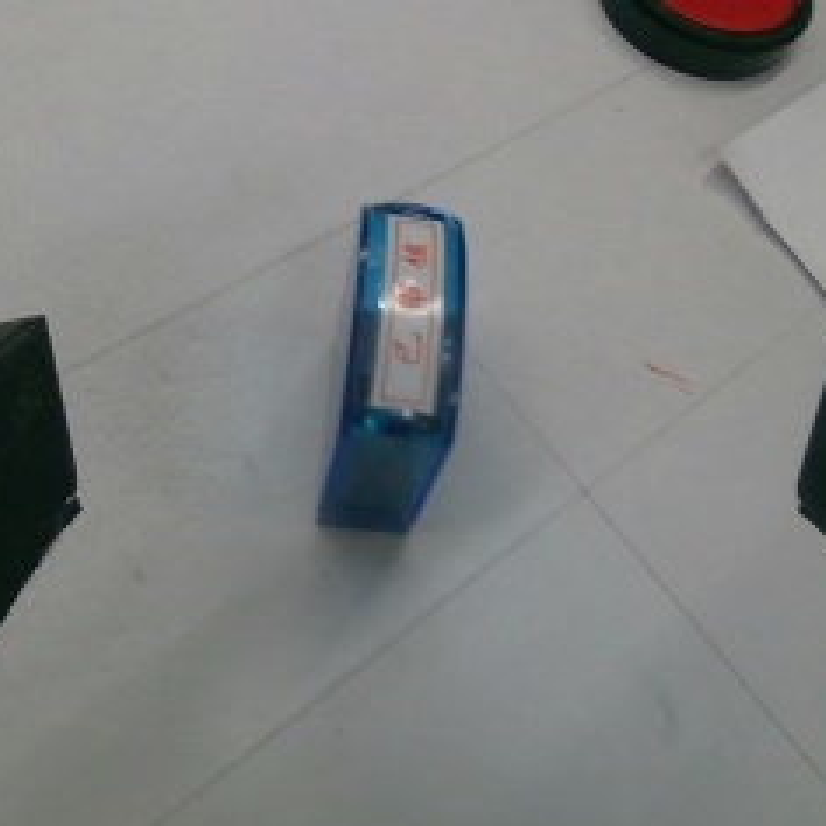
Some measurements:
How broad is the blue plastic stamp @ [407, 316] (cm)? 1.8 centimetres.
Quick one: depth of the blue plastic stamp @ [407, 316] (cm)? 12.6 centimetres.
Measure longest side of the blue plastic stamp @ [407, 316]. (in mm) 66 millimetres.
